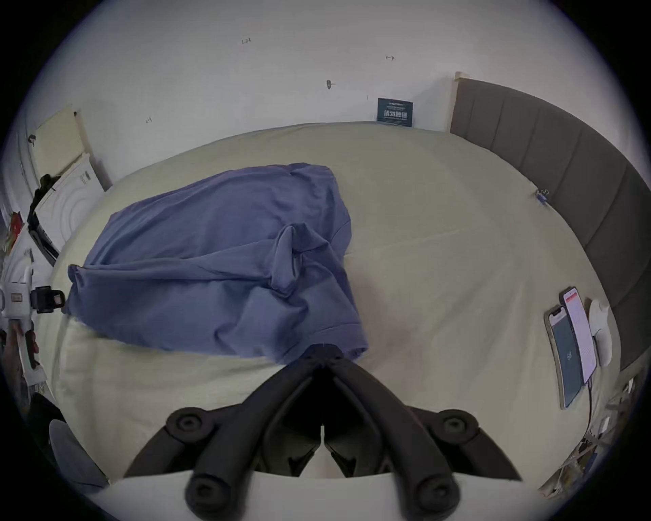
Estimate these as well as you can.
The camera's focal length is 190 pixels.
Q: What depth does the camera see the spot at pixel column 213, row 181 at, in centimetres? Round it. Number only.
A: 29
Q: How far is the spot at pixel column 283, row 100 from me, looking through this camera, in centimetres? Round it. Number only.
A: 65
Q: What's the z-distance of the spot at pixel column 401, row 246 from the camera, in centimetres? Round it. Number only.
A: 21
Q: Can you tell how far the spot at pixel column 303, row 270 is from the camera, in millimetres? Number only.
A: 169
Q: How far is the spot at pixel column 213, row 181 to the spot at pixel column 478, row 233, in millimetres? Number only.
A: 435
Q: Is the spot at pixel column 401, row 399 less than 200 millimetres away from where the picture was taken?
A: Yes.
